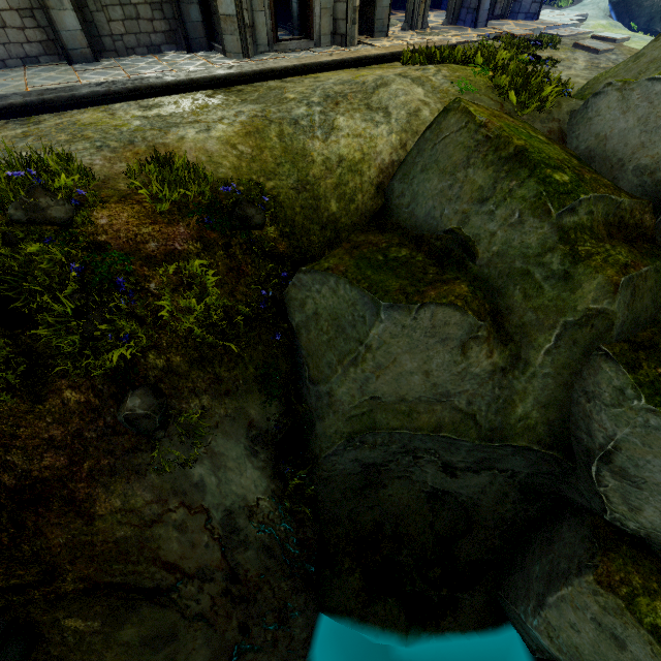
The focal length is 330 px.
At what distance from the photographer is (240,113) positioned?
701 cm

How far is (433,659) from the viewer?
8.00 metres

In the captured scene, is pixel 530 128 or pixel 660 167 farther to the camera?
pixel 530 128

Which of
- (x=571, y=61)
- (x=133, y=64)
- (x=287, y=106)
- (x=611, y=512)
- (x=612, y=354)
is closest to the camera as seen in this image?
(x=612, y=354)

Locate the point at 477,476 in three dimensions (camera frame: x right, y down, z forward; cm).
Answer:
(281, 279, 632)

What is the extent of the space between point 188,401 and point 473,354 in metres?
4.34

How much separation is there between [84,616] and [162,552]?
1.06m

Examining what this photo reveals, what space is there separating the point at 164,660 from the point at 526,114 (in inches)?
473

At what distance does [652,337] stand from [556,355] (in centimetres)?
124

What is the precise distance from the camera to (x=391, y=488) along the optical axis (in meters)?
7.25

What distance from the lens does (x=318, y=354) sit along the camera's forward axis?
5852 mm

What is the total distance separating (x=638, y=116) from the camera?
5398mm

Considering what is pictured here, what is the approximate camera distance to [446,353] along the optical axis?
4.98 m

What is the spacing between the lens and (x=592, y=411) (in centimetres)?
443

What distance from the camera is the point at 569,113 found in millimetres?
6965

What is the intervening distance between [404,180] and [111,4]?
994 cm

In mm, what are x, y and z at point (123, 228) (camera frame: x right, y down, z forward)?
(-3064, -1505, 4891)

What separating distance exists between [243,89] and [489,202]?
6.72m

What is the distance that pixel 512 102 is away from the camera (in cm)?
714

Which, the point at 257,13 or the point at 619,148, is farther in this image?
the point at 257,13

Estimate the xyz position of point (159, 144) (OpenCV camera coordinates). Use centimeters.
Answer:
(-314, -342, 607)

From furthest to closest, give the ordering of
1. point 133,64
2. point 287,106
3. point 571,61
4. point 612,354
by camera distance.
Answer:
point 571,61 → point 133,64 → point 287,106 → point 612,354

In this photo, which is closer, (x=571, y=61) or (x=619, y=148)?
(x=619, y=148)
